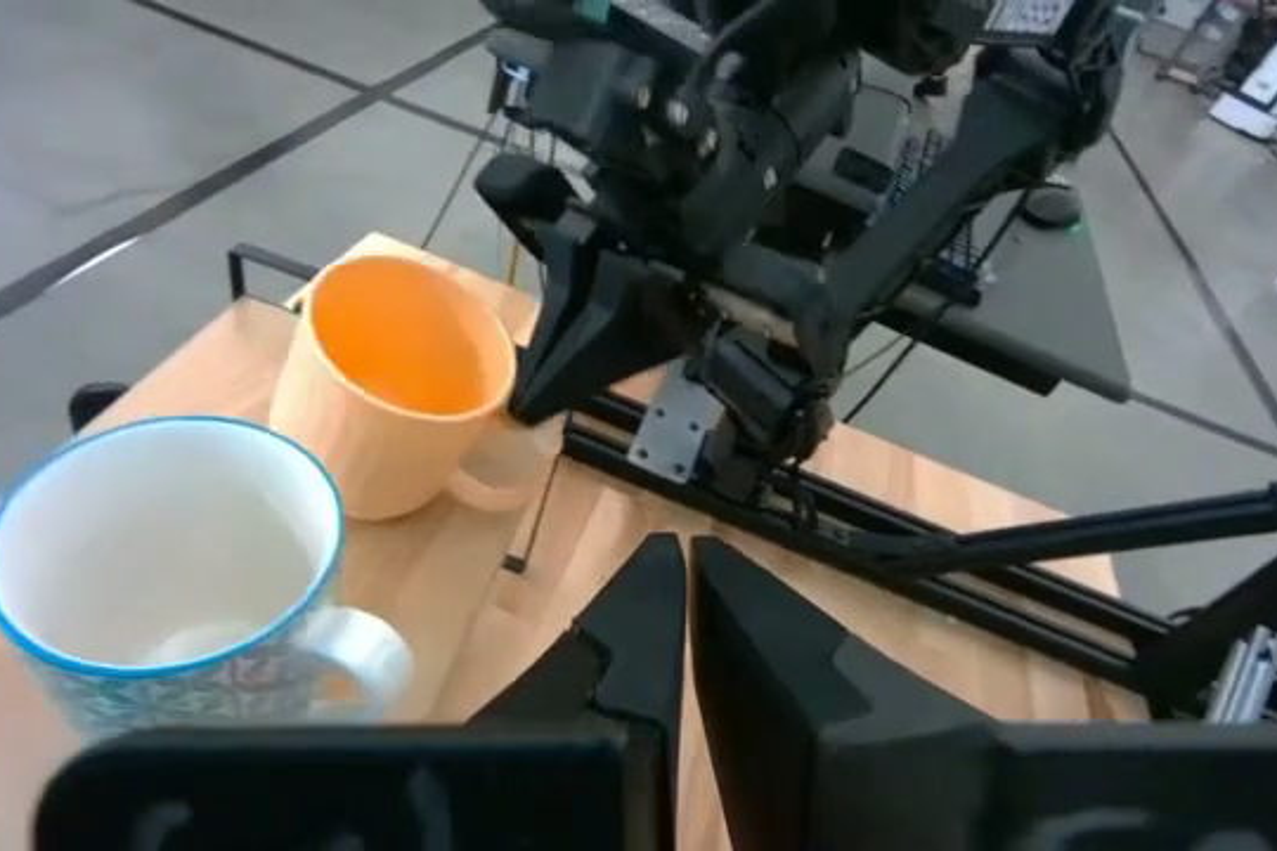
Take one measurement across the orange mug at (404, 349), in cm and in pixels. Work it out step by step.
True span ~ 10.7 cm
Edge pixels: (398, 259), (416, 506)
Span in the image = sqrt((416 - 398)**2 + (506 - 259)**2) = 248 px
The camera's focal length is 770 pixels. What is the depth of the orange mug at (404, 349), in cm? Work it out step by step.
Distance = focal length * true span / span in the image = 770 * 10.7 / 248 = 33.2 cm
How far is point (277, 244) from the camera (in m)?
2.104
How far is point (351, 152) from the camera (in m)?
2.535
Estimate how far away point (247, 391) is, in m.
0.384
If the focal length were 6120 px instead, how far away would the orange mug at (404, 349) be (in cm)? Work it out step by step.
Distance = focal length * true span / span in the image = 6120 * 10.7 / 248 = 264.0 cm
